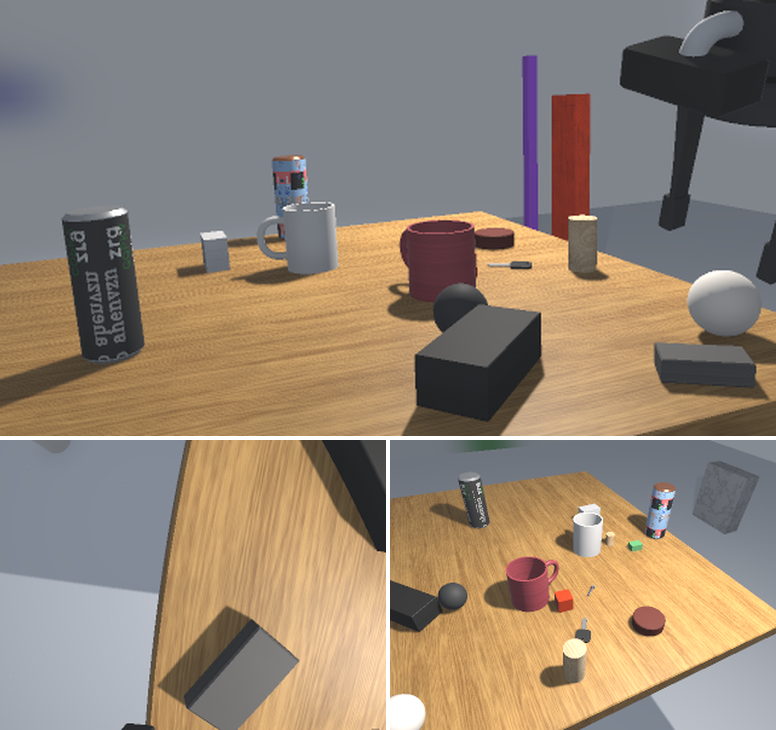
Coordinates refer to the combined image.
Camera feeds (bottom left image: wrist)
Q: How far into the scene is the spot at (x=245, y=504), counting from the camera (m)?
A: 0.208 m.
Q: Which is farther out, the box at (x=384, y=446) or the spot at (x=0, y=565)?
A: The spot at (x=0, y=565).
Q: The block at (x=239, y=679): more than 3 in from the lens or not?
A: Yep.
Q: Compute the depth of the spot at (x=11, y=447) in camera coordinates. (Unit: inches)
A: 40.7 in.
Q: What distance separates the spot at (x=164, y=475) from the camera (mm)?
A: 1103 mm.
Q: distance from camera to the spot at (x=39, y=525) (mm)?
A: 1086 mm.
